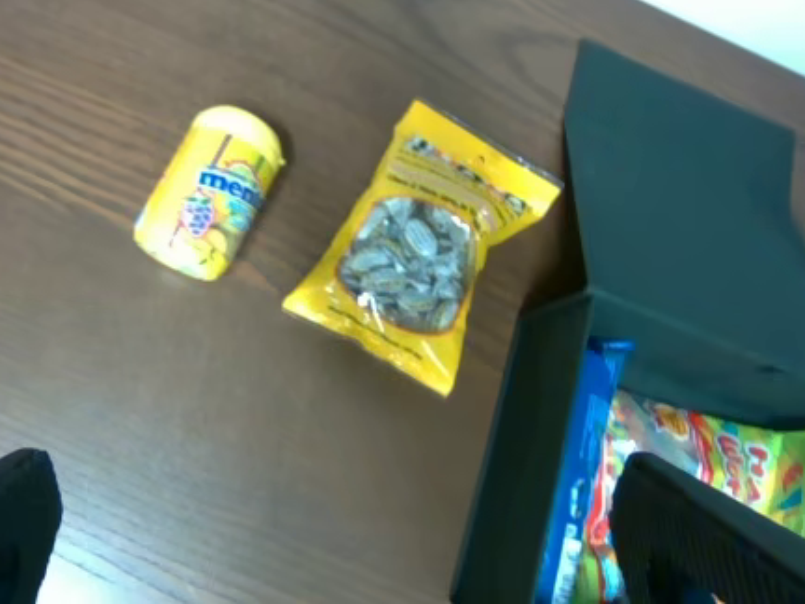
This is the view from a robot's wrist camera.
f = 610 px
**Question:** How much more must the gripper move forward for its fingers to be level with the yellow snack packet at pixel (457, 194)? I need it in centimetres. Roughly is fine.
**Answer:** 29 cm ahead.

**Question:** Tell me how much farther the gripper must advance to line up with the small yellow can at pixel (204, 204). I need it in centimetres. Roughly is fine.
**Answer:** Roughly 24 cm.

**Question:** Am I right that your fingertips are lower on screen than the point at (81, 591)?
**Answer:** No.

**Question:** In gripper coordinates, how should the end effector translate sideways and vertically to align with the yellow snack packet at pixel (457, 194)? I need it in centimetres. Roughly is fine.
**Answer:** You'd move 8 cm to the right and 5 cm down.

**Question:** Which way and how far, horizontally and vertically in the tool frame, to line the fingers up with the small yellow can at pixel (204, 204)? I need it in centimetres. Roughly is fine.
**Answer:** The sideways and vertical offset from the gripper's axis to the small yellow can at pixel (204, 204) is 7 cm to the left and 4 cm down.

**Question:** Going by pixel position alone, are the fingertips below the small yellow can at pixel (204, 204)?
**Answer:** Yes.

